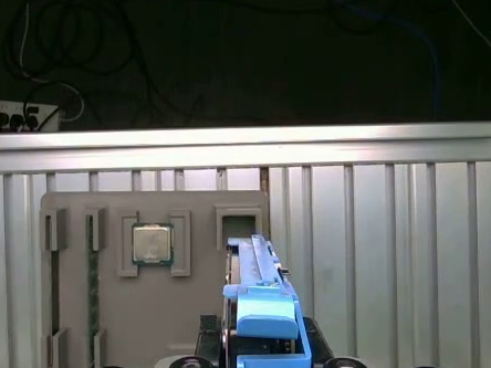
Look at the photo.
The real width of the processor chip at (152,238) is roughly 34 mm.
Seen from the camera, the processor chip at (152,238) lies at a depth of 388 mm.
